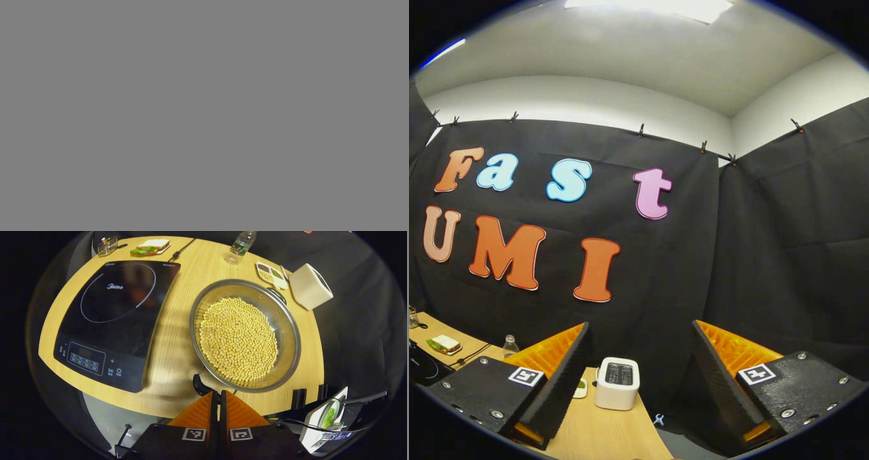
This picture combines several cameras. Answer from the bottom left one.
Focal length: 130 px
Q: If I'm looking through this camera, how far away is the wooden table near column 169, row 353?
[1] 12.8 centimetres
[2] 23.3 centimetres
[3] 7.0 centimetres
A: 2
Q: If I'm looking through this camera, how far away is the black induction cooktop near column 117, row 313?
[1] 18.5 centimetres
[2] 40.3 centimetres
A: 1
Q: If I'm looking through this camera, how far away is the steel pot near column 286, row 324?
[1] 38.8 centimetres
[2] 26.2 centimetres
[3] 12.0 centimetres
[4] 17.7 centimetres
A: 2
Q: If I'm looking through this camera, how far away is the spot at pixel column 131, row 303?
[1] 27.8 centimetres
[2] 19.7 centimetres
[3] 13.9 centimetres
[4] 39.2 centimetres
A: 2
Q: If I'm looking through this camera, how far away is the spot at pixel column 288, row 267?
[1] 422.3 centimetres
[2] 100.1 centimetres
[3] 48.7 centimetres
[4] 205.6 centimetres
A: 3
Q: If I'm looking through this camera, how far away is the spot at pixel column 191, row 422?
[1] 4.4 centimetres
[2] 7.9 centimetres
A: 2
